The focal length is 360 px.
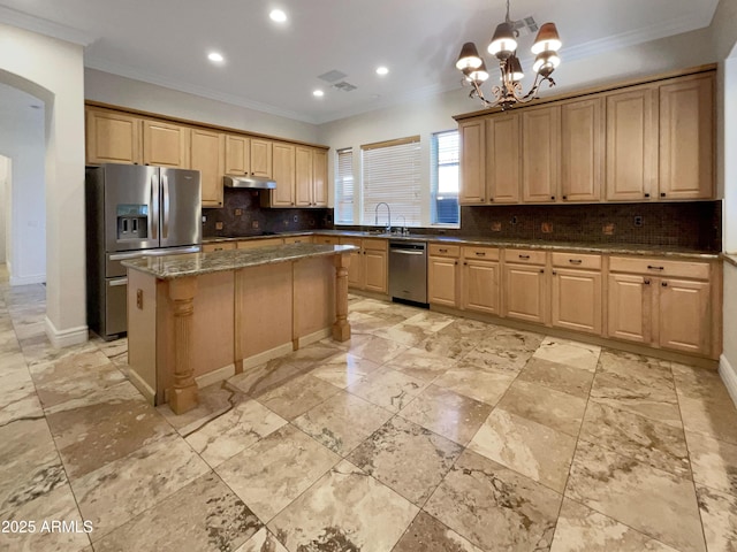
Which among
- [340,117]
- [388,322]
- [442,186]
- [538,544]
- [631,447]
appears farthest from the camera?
[340,117]

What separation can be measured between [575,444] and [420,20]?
12.3 ft

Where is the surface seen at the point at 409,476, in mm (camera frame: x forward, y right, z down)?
(1809, 204, 1002)

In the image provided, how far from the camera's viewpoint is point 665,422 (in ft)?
7.48

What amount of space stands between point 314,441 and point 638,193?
3717mm

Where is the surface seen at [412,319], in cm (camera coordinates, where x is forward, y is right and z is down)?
(457, 56, 54)

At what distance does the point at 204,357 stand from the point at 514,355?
268 centimetres

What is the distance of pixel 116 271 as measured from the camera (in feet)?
12.5

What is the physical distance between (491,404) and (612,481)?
82 centimetres

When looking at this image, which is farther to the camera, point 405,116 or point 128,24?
point 405,116

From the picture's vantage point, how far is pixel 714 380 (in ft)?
9.38

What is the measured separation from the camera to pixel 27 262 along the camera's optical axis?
684cm

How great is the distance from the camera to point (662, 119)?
337 centimetres

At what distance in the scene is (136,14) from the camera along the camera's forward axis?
3385mm

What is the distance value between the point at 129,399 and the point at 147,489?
1.09 m

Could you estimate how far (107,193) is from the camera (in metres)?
3.68

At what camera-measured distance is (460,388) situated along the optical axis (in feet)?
9.00

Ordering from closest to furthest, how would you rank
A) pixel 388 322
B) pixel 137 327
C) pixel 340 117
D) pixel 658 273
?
1. pixel 137 327
2. pixel 658 273
3. pixel 388 322
4. pixel 340 117

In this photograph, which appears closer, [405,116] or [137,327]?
[137,327]

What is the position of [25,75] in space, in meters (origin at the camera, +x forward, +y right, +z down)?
(3.32, -3.14, -1.84)

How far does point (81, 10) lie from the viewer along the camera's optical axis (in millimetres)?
3289

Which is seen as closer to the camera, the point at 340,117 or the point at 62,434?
the point at 62,434

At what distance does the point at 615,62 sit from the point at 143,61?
540 centimetres
